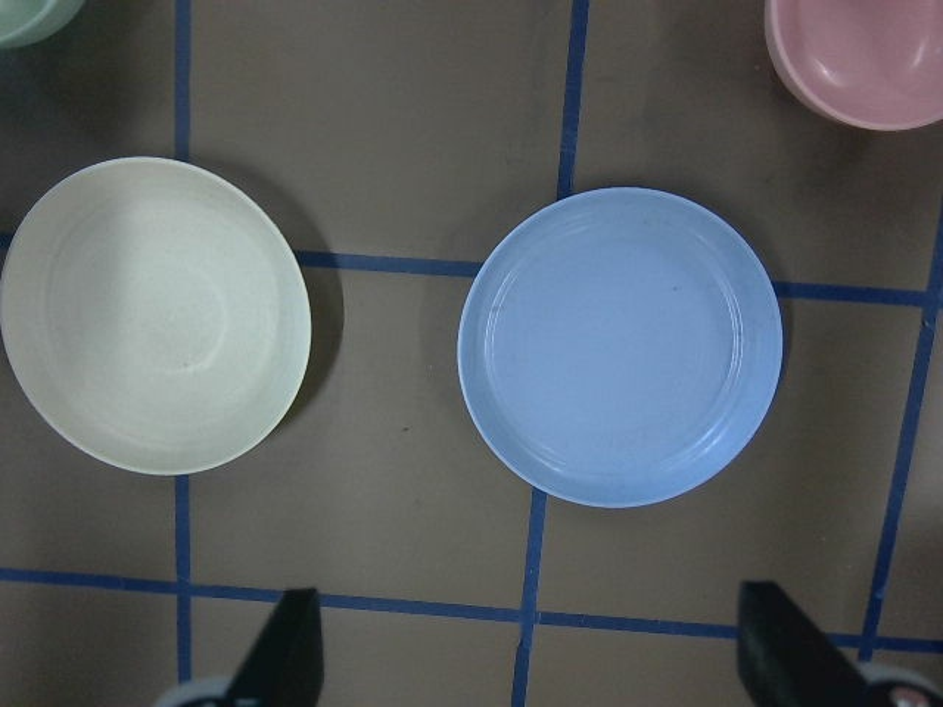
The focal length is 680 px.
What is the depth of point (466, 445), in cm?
46.4
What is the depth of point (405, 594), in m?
0.48
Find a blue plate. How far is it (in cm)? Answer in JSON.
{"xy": [621, 332], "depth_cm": 44.4}
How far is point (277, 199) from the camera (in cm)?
43.7
